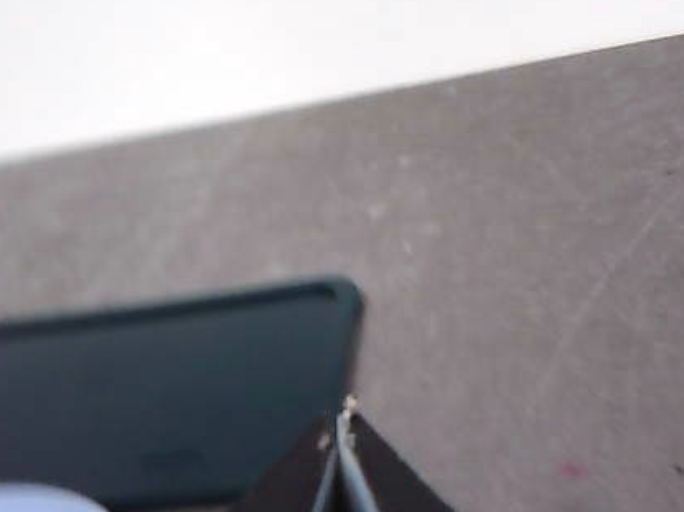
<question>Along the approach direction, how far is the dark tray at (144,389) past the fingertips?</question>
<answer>Approx. 23.6 centimeters.</answer>
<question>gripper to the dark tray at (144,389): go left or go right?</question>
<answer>Left.</answer>
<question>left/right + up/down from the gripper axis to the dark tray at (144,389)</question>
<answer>Left 10.1 centimeters / down 11.6 centimeters.</answer>
